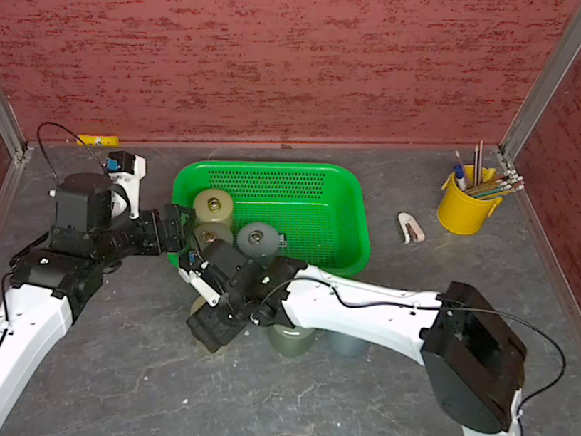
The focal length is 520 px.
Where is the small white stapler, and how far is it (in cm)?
(406, 221), 107.2 cm
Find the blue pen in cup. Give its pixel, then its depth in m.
(459, 172), 1.032 m
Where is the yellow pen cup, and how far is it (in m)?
(466, 210), 1.031 m
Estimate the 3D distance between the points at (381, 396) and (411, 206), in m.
0.430
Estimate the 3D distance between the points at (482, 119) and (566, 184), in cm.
23.8
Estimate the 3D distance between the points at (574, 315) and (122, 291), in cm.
89.0
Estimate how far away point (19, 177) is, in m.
1.199
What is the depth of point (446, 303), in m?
0.517
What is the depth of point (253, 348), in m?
0.924
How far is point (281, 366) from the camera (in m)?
0.900
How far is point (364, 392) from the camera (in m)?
0.874
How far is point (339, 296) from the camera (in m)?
0.577
